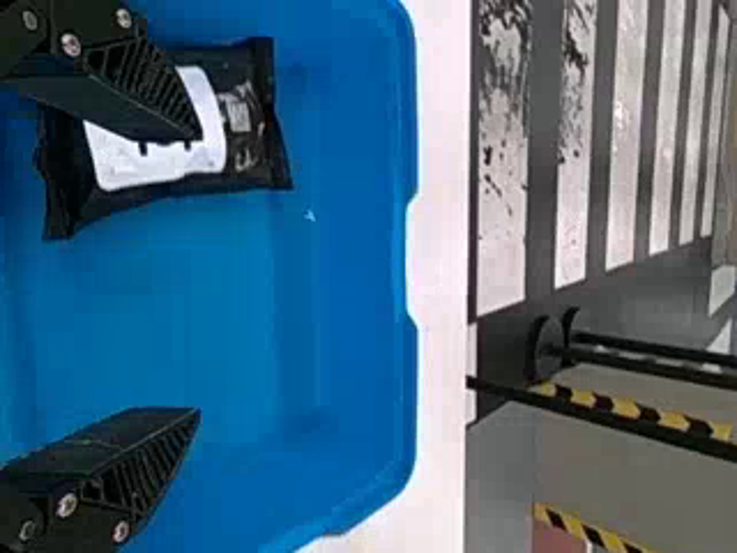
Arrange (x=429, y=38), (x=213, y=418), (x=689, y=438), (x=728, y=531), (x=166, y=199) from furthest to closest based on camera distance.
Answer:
1. (x=728, y=531)
2. (x=689, y=438)
3. (x=429, y=38)
4. (x=213, y=418)
5. (x=166, y=199)

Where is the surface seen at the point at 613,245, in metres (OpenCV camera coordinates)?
(1.533, -0.195, 3.075)

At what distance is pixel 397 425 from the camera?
342 millimetres

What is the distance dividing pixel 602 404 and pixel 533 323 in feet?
1.526

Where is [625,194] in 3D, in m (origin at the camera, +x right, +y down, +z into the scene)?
(1.644, -0.525, 3.145)

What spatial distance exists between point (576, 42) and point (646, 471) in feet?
6.598

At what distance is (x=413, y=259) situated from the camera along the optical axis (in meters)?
0.447

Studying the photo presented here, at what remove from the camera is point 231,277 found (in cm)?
32.0

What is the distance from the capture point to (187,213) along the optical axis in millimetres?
295

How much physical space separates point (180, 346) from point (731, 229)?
277.81 inches

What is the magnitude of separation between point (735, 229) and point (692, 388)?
4.607 metres

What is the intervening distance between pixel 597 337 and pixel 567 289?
0.289 meters

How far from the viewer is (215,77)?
0.853 feet

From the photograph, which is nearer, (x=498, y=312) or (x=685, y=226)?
(x=498, y=312)

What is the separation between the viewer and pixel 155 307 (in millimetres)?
285

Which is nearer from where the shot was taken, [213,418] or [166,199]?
[166,199]

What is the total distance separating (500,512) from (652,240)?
250.3 cm

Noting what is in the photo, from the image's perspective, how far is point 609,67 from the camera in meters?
2.725

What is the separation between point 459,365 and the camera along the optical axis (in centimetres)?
52.0

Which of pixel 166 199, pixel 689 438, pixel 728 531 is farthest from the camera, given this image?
pixel 728 531

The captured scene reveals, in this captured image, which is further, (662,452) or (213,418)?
(662,452)

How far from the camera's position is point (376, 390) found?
0.347m

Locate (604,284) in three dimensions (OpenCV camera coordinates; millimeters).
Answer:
(1452, 49, 3029)
